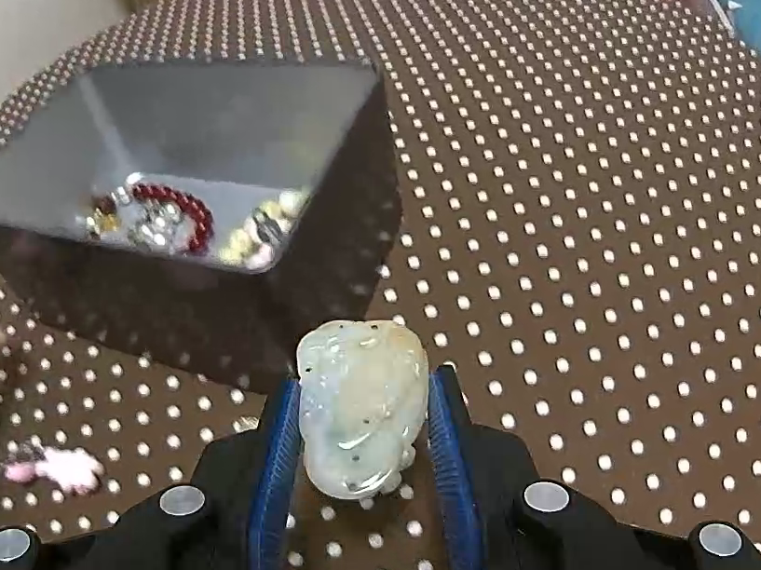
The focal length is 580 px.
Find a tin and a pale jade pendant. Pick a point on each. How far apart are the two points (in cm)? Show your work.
Tin: pixel (152, 305), depth ≈ 16.8 cm
Pale jade pendant: pixel (362, 409), depth ≈ 12.0 cm
Gap across the image ≈ 6.6 cm
Depth gap = 16.8 − 12.0 = 4.8 cm
Total distance = √(gap across the image² + depth gap²) = √(6.6² + 4.8²) = 8.2 cm
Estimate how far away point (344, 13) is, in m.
0.376
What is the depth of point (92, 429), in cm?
19.0
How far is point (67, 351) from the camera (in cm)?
21.6
